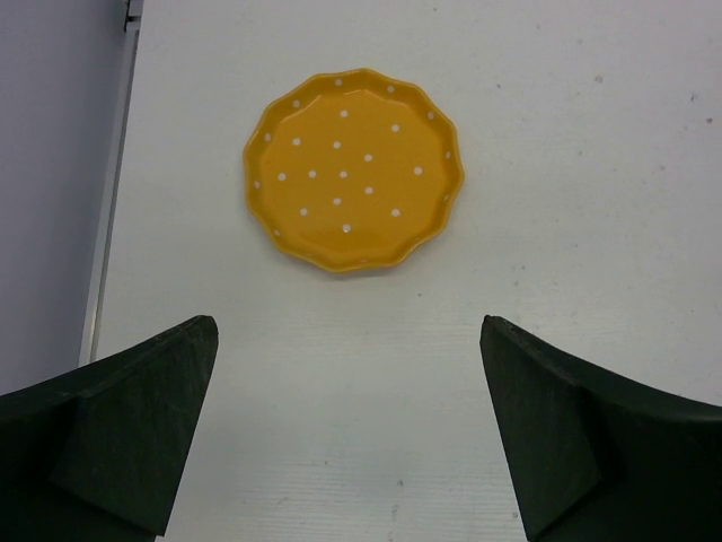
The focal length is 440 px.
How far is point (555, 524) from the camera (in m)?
0.093
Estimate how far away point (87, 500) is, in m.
0.082
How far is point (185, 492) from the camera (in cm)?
35.2
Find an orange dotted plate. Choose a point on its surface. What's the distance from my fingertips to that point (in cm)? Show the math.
Where the fingertips would meet: pixel (346, 325), depth ≈ 14.9 cm
Orange dotted plate: pixel (352, 169), depth ≈ 39.9 cm
Forward = object depth − fingertip depth = 39.9 − 14.9 = 25.0 cm
Right of the fingertips ≈ -0.5 cm
Down from the fingertips ≈ -11.3 cm
Distance = √(forward² + right² + down²) = √(25.0² + (-0.5)² + (-11.3)²) = 27.4 cm
